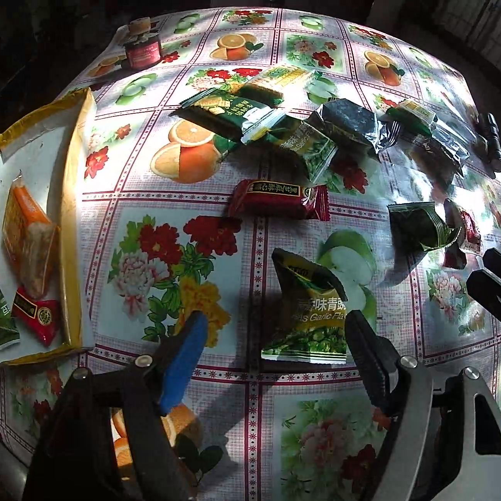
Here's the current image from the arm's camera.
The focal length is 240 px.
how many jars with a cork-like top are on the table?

there's just one, near the back left.

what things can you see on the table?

snack packets, a yellow-edged tray, a small jar

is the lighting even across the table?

no, there are bright sunny patches and some dark shadows.

How wide is the dark red bar @ [278, 194] where the fingers would close on it? Answer in a sentence.

I'd put it at 0.024 m.

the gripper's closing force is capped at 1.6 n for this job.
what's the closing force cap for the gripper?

it's capped at 1.6 n.

how long is the dark red bar @ [278, 194] actually, not in the image
Tell me briefly.

0.072 m, roughly.

